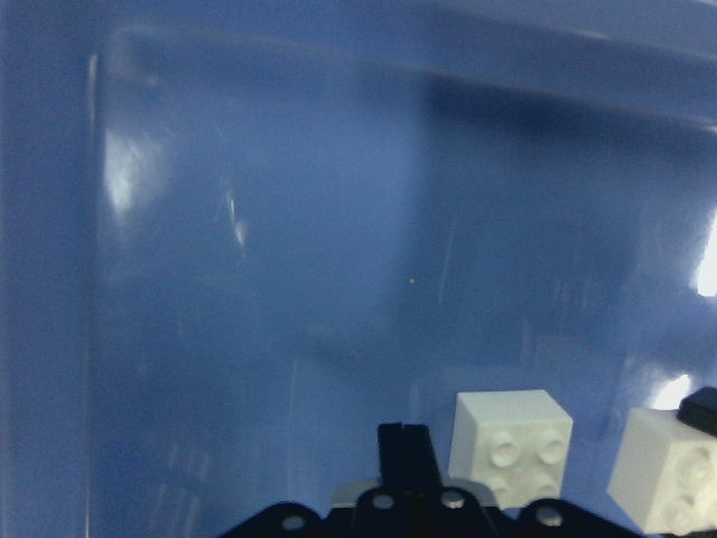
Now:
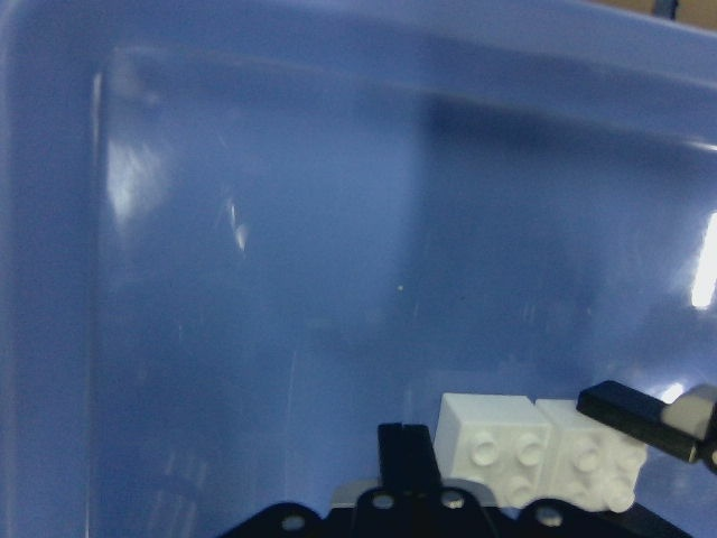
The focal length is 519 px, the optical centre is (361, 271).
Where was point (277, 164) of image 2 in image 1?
[279, 150]
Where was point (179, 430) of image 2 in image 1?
[181, 433]
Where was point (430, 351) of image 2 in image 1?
[442, 347]
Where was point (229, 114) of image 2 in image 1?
[229, 100]
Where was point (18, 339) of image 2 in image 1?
[9, 330]
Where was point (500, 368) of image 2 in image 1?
[516, 364]
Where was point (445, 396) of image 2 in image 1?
[459, 395]
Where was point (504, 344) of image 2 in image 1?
[520, 339]
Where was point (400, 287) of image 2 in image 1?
[411, 280]
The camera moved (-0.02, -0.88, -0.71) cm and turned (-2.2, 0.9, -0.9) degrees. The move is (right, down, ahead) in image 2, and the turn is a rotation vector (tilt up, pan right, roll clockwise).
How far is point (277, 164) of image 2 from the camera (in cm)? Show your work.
In image 1: (279, 150)
Lens distortion: small
Corrected for the turn = (279, 150) rotated by (2.2, -0.9, 0.9) degrees = (272, 127)
Shift in y = 127 − 164 = -37 px
Pixels from centre = 127 − 271 = -144 px
Depth = (focal length × move down − pixels from centre × move ahead) ÷ shift = (519 × (-0.88) − (-144) × (-0.71)) ÷ (-37) = (-456.72 − 102.24) ÷ (-37) = -558.96 ÷ (-37) = 15.1 cm
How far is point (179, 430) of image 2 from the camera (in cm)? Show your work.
In image 1: (181, 433)
Lens distortion: small
Corrected for the turn = (181, 433) rotated by (2.2, -0.9, 0.9) degrees = (172, 409)
Shift in y = 409 − 430 = -21 px
Pixels from centre = 409 − 271 = 138 px
Depth = (focal length × move down − pixels from centre × move ahead) ÷ shift = (519 × (-0.88) − 138 × (-0.71)) ÷ (-21) = (-456.72 − (-97.98)) ÷ (-21) = -358.74 ÷ (-21) = 17.1 cm
